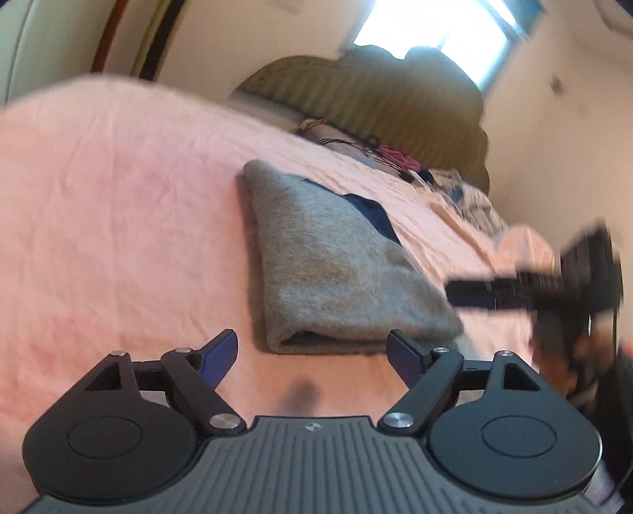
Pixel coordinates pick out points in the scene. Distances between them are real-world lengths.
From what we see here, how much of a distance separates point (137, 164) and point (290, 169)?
0.27 m

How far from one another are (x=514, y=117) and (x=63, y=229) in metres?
2.58

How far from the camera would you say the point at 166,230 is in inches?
8.47

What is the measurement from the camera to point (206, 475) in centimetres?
4.2

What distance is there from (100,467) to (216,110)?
0.68 m

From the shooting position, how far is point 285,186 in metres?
0.29

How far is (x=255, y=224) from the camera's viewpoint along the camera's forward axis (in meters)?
0.29

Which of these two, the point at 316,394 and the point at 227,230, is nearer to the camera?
the point at 316,394

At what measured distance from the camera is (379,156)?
1346 mm

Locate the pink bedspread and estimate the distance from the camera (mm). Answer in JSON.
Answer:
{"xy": [99, 198], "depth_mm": 196}

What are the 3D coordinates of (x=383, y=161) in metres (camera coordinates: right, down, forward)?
(0.334, -0.486, 1.322)

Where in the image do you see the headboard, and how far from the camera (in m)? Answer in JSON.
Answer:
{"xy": [376, 95], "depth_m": 1.382}

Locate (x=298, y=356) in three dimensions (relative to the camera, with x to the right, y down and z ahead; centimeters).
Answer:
(-1.0, 6.0, 18.6)

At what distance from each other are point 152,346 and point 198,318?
1.45 inches

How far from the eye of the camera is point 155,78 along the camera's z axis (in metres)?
0.92

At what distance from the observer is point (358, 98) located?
1.37 metres

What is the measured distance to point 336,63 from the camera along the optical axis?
1222 mm

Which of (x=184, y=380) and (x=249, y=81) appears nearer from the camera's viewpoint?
(x=184, y=380)

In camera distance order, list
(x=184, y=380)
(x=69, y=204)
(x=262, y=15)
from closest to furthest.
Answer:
(x=184, y=380), (x=69, y=204), (x=262, y=15)
